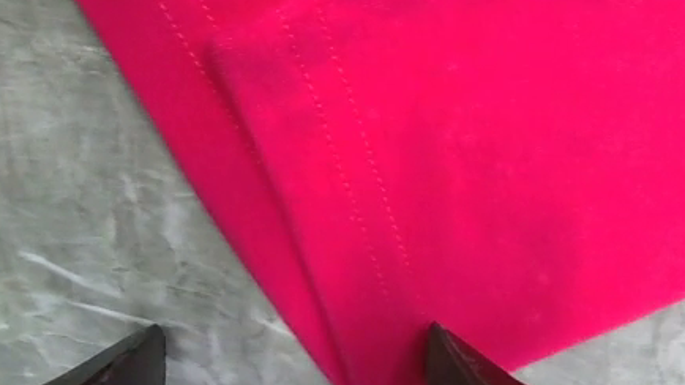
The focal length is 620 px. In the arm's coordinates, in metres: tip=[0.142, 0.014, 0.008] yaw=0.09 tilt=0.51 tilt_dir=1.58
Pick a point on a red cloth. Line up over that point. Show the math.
Red cloth: at (507, 117)
Where the gripper would land: (291, 334)
Error right in the picture ≈ 0.048 m
Error up in the picture ≈ 0.052 m
Picture right, in the arm's axes = (cos(yaw), sin(yaw)) = (cos(0.09), sin(0.09)) = (0.996, 0.090)
Picture up, in the arm's axes = (-sin(yaw), cos(yaw)) = (-0.090, 0.996)
Move = error right × picture right + error up × picture up = 0.048 × (0.996, 0.090) + 0.052 × (-0.090, 0.996) = (0.043, 0.056) m
Goal = tip + move = (0.142, 0.014) + (0.043, 0.056) = (0.185, 0.070) m
Distance to move = √(0.043² + 0.056²) = 0.071 m
Lined up before the move (within 0.02 m)? 0.071 ≥ 0.02, so no
